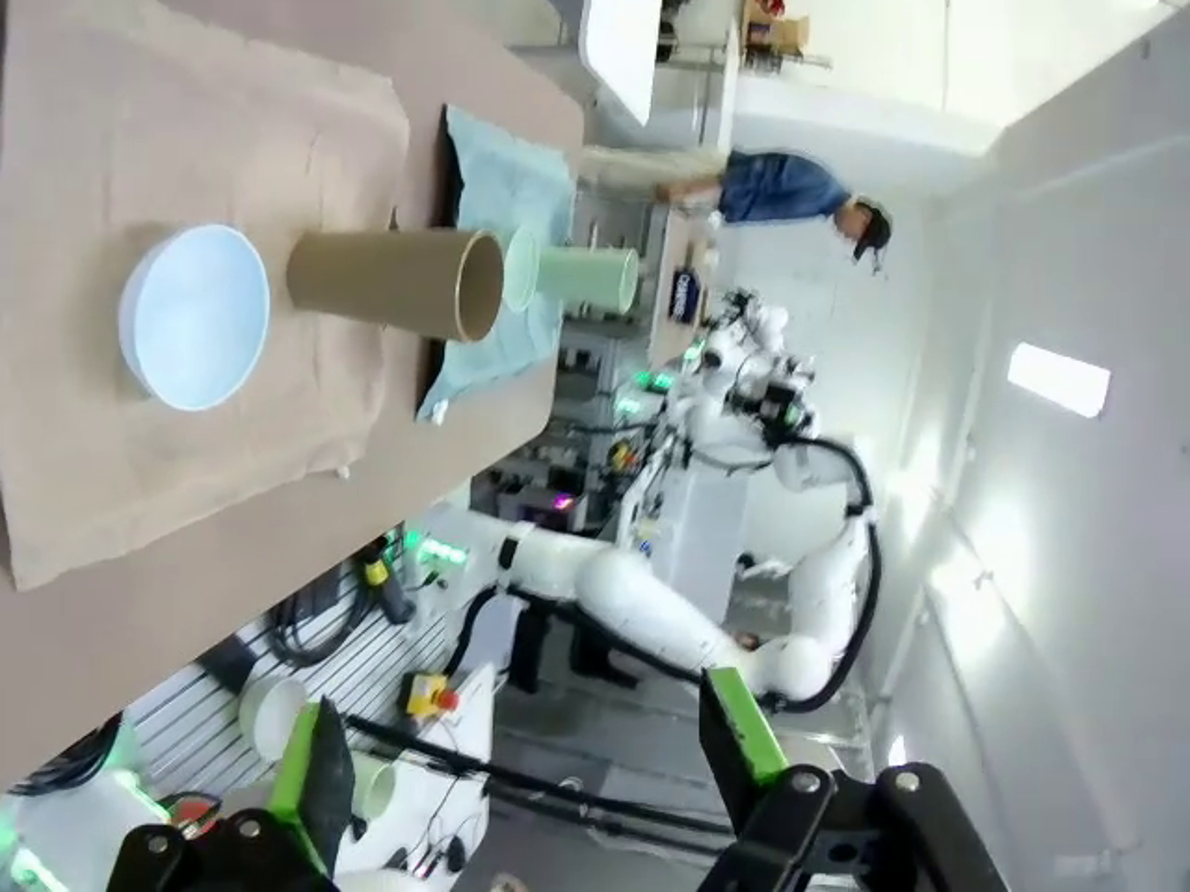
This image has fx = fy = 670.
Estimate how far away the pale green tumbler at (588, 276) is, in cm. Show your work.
Physical size ~ 7.6 cm
Opposite edges: (587, 304), (589, 250)
Size in pixels = sqrt((589 - 587)**2 + (304 - 250)**2) = 54 px
Distance = focal length * physical size / size in pixels = 670 * 7.6 / 54 = 94.3 cm
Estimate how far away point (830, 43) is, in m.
3.605
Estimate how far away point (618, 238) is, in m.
4.518
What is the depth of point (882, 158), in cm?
377.8
